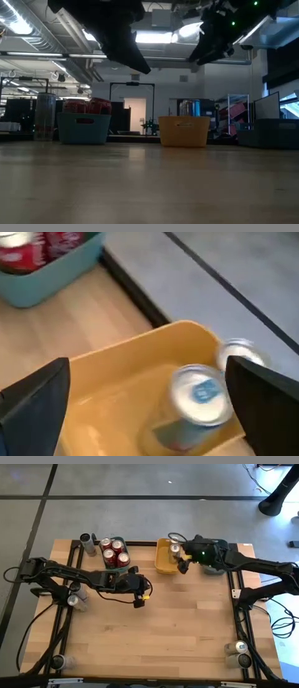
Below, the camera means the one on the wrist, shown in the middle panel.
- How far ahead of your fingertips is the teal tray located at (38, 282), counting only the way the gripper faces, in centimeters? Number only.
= 26.8
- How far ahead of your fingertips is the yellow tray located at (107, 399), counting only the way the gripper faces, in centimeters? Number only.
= 19.2
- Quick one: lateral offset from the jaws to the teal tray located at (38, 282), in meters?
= 0.128 to the left
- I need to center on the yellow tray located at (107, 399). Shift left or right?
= left
